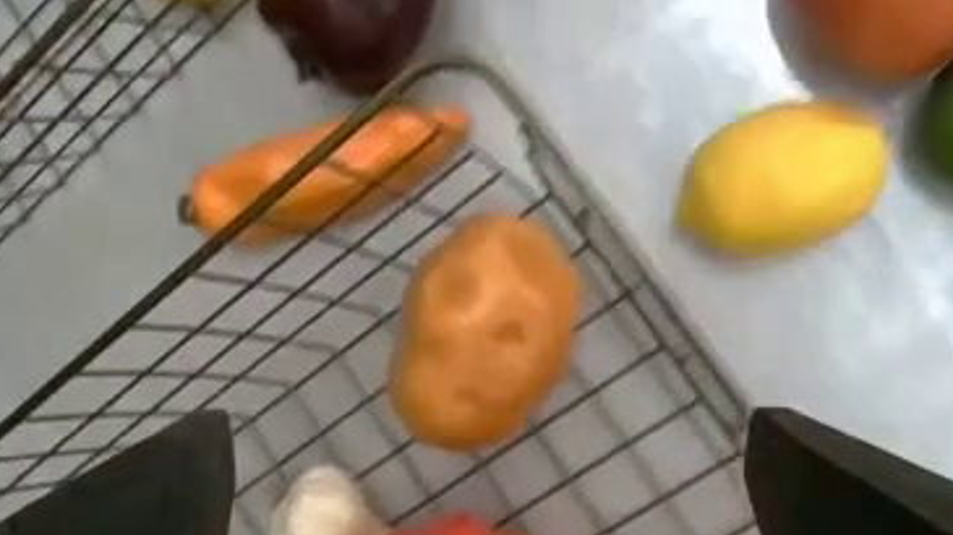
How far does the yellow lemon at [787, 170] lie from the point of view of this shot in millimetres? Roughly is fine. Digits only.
281

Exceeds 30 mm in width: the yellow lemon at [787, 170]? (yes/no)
yes

